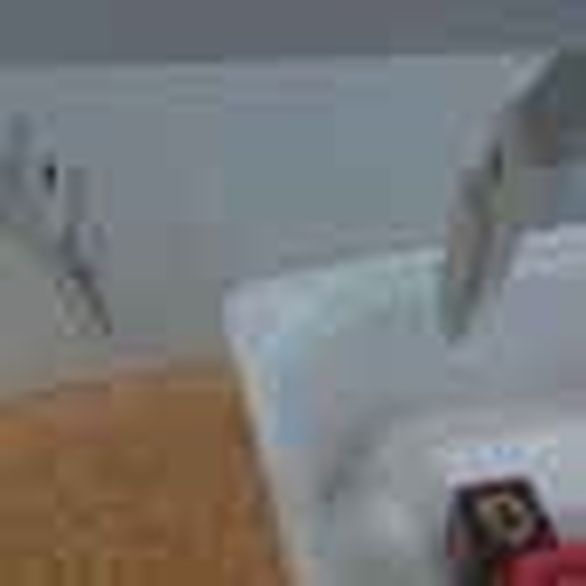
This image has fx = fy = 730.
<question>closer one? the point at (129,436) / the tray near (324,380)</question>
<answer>The tray near (324,380).</answer>
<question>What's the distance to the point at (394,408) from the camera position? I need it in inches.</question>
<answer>15.2 in.</answer>
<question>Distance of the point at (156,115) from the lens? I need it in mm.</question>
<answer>363 mm.</answer>
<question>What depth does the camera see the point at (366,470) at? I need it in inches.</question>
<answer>14.6 in.</answer>
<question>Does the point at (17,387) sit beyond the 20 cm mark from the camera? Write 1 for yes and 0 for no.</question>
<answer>1</answer>
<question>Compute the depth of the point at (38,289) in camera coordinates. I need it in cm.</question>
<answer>38.8 cm.</answer>
